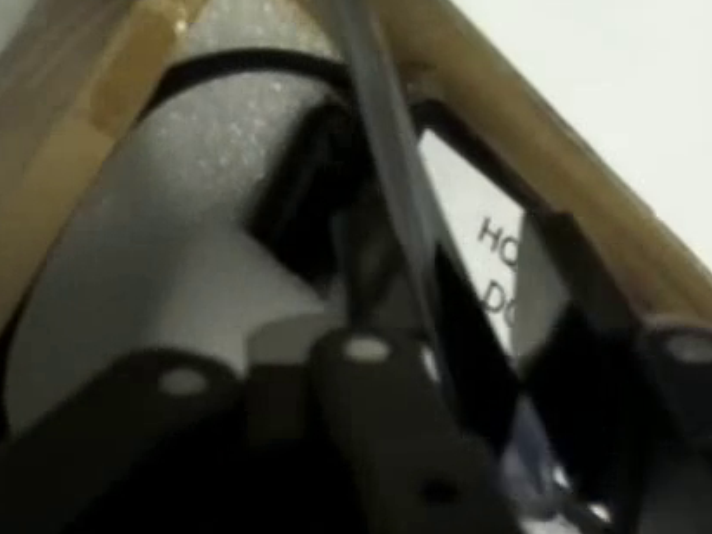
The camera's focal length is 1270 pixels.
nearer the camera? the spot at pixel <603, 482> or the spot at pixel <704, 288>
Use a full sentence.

When the spot at pixel <603, 482> and the spot at pixel <704, 288> are compared by distance to the camera, the closer is the spot at pixel <603, 482>.

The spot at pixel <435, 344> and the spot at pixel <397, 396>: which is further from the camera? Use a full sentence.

In terms of distance to the camera, between the spot at pixel <435, 344> and the spot at pixel <397, 396> the larger belongs to the spot at pixel <435, 344>.

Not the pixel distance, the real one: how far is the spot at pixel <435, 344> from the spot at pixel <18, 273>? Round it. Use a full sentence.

distance from the spot at pixel <435, 344> to the spot at pixel <18, 273> is roughly 0.05 metres

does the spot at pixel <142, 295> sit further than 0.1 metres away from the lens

yes

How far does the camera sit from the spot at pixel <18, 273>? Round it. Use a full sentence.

The distance between the camera and the spot at pixel <18, 273> comes out to 0.16 metres.

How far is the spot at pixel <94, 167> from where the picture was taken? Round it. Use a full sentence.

In this image, the depth of the spot at pixel <94, 167> is roughly 0.16 metres.

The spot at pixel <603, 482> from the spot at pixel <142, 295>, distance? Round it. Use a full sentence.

The estimated distance from the spot at pixel <142, 295> to the spot at pixel <603, 482> is 0.08 metres.

